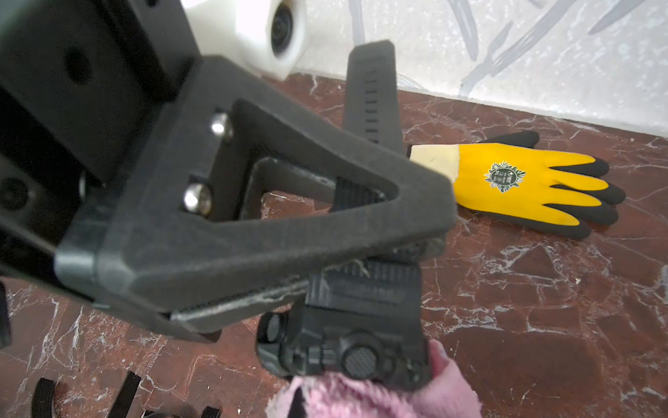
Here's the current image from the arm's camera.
Checking the spot at pixel [506, 152] against the spot at pixel [396, 402], the one with less depth is the spot at pixel [396, 402].
The spot at pixel [414, 253] sits 3.1 inches from the camera.
Comparing the spot at pixel [590, 271] and the spot at pixel [653, 132], the more distant object is the spot at pixel [653, 132].
The spot at pixel [281, 414] lies at roughly 3.0 inches from the camera.
Seen from the camera, the spot at pixel [275, 25] lies at a depth of 5.1 inches.
Measured point to point, the spot at pixel [396, 402] and the spot at pixel [506, 152] are 15.7 inches apart.
